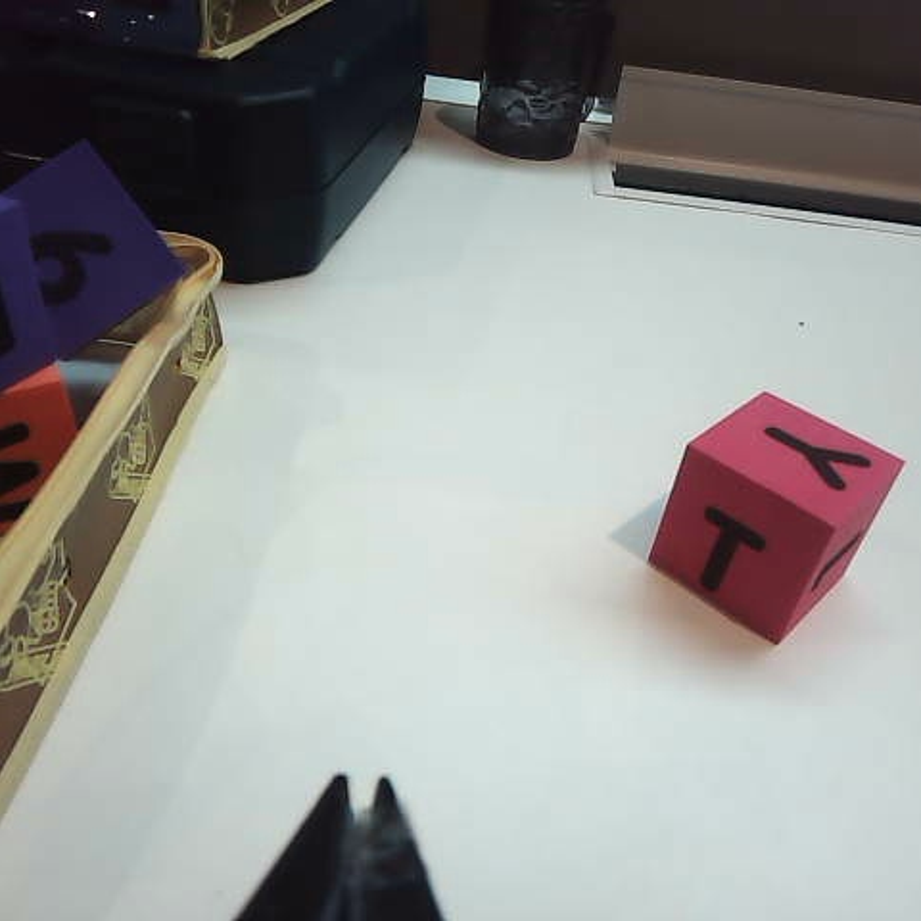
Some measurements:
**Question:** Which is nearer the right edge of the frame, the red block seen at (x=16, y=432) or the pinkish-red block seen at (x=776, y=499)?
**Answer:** the pinkish-red block

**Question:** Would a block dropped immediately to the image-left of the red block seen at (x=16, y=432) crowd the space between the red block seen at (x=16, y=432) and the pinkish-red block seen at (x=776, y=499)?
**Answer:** no

